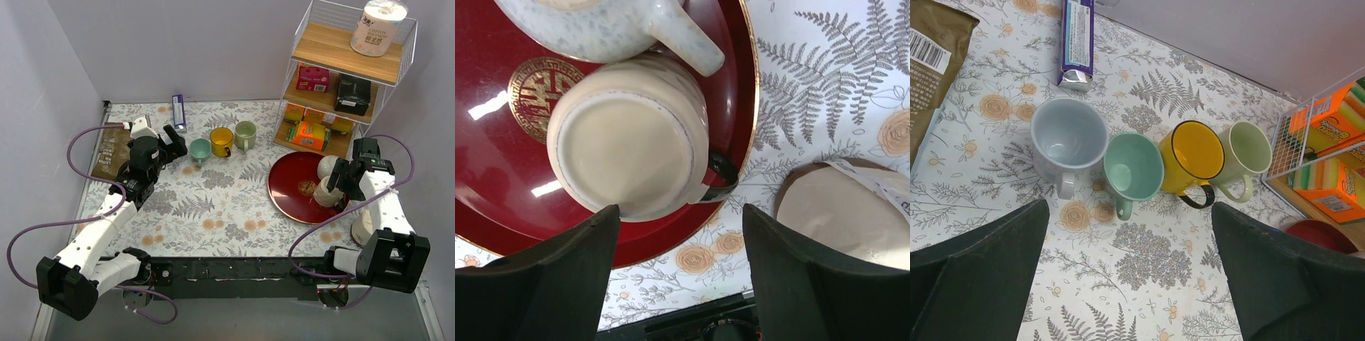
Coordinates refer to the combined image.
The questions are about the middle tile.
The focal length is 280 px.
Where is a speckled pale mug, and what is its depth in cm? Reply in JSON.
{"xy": [597, 28], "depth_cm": 11.8}
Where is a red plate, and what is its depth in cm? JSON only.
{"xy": [498, 192], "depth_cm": 25.2}
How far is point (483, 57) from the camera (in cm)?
20.0
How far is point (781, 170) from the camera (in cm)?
23.9
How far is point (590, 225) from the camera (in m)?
0.109
